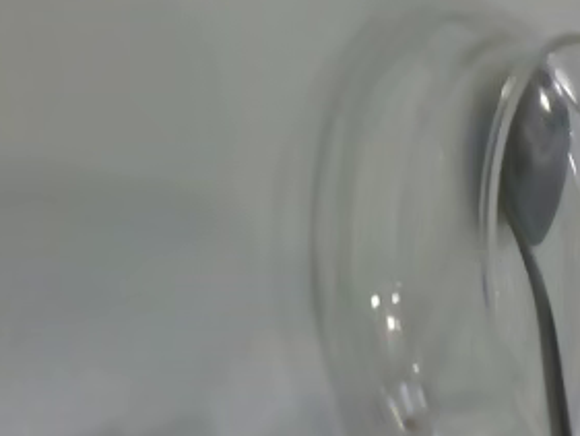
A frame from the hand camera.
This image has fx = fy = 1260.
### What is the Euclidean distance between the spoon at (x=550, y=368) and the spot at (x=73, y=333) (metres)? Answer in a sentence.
It's about 0.120 metres.

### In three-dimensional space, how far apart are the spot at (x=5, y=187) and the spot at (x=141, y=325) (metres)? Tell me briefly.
approx 0.027 metres

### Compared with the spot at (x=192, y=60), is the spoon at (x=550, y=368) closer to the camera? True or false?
False

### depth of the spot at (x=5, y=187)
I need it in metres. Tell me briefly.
Estimated at 0.149 metres.

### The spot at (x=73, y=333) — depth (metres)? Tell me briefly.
Looks like 0.155 metres.

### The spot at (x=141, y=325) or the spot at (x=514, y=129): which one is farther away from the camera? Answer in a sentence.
The spot at (x=514, y=129) is more distant.

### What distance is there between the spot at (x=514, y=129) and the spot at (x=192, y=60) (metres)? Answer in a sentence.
My estimate is 0.088 metres.

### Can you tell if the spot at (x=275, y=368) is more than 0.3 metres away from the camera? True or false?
False

